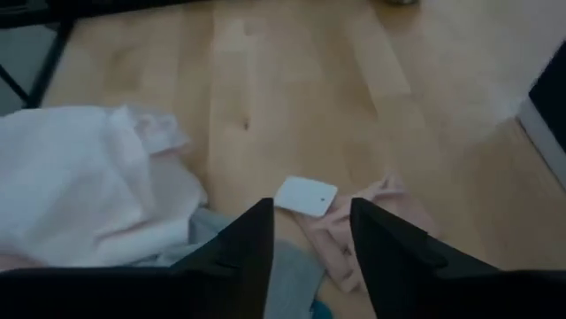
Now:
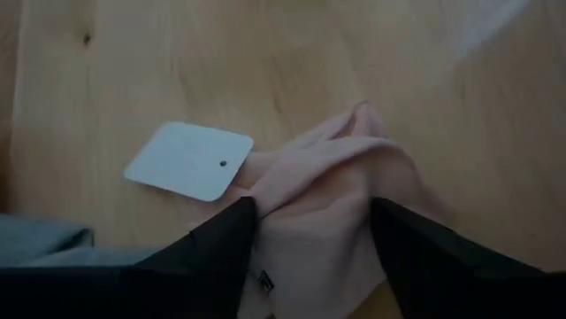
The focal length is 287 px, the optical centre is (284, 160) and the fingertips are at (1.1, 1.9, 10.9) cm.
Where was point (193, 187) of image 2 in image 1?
[312, 210]
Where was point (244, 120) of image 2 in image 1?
[331, 178]
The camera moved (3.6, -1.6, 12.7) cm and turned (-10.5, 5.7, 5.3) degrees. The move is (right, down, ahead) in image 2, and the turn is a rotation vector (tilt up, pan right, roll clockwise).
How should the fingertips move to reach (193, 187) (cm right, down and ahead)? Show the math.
In image 1: (312, 210)
Lens distortion: small
With the camera's turn undone = (312, 210) rotated by (10.5, -5.7, -5.3) degrees = (285, 155)
Disparity in x = 285 − 193 = 92 px
Pixels from centre = 285 − 284 = 1 px
Depth = (focal length × move right − pixels from centre × move ahead) ÷ disparity = (287 × 3.6 − 1 × 12.7) ÷ 92 = (1033.2 − 12.7) ÷ 92 = 1020.5 ÷ 92 = 11.1 cm
Right of the camera = (x − centre x) × depth ÷ focal length = (193 − 284) × 11.1 ÷ 287 = -3.5 cm
Down from the camera = (y − centre y) × depth ÷ focal length = (187 − 160) × 11.1 ÷ 287 = 1.0 cm
From the fingertips = (right, down, depth) − fingertips = (-3.5, 1.0, 11.1) − (1.1, 1.9, 10.9) = (-4.6, -0.9, 0.2) cm
Is that point where the fingertips would close? maybe
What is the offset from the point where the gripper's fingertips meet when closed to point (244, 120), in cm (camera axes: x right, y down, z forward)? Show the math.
In image 1: (331, 178)
Lens distortion: small
With the camera's turn undone = (331, 178) rotated by (10.5, -5.7, -5.3) degrees = (301, 122)
Disparity in x = 301 − 244 = 57 px
Pixels from centre = 301 − 284 = 17 px
Depth = (focal length × move right − pixels from centre × move ahead) ÷ disparity = (287 × 3.6 − 17 × 12.7) ÷ 57 = (1033.2 − 215.9) ÷ 57 = 817.3 ÷ 57 = 14.3 cm
Right of the camera = (x − centre x) × depth ÷ focal length = (244 − 284) × 14.3 ÷ 287 = -2.0 cm
Down from the camera = (y − centre y) × depth ÷ focal length = (120 − 160) × 14.3 ÷ 287 = -2.0 cm
From the fingertips = (right, down, depth) − fingertips = (-2.0, -2.0, 14.3) − (1.1, 1.9, 10.9) = (-3.1, -3.9, 3.4) cm
Is that point where the fingertips would close? no
